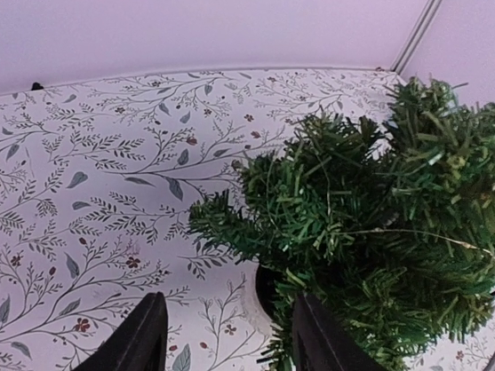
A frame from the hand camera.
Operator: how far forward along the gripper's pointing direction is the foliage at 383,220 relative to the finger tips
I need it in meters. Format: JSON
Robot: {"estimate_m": 0.055}
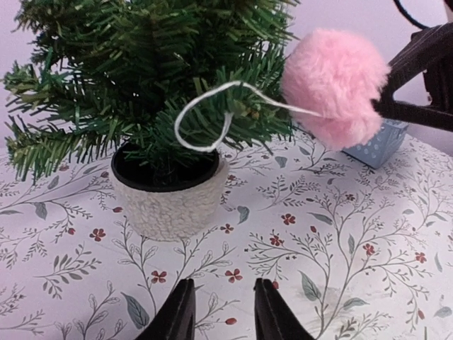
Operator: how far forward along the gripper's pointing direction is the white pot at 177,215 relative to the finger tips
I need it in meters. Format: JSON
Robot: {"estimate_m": 0.092}
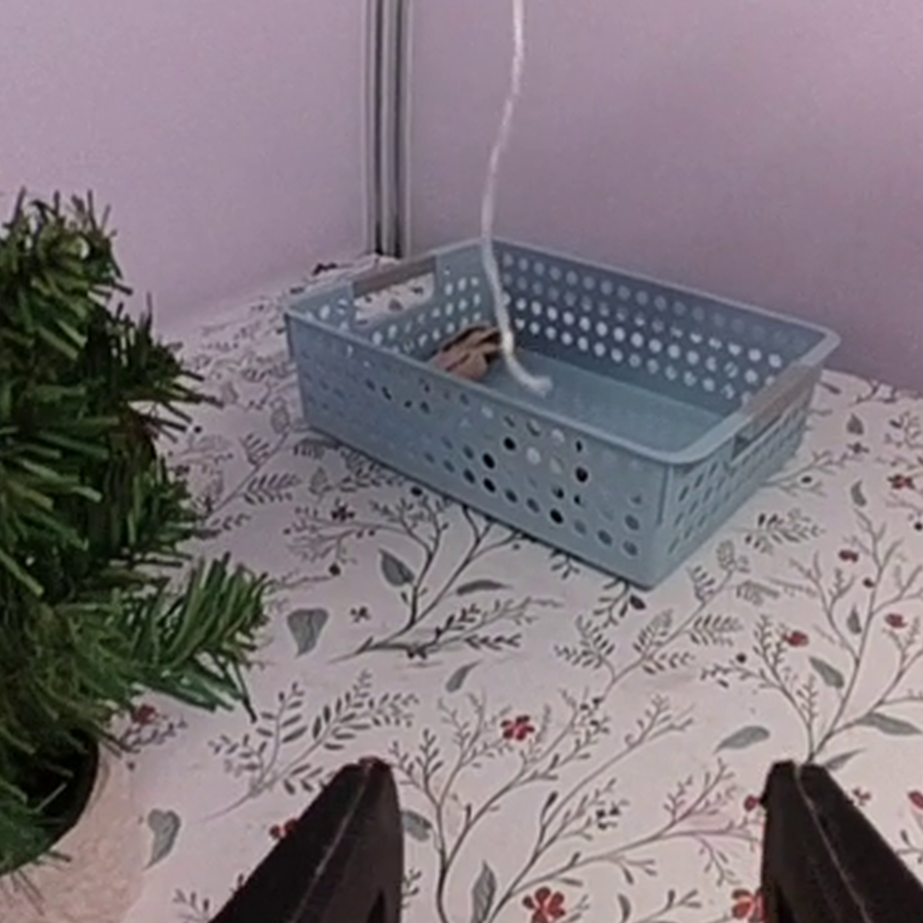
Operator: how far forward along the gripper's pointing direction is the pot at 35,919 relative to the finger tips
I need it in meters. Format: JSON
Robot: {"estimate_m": 0.045}
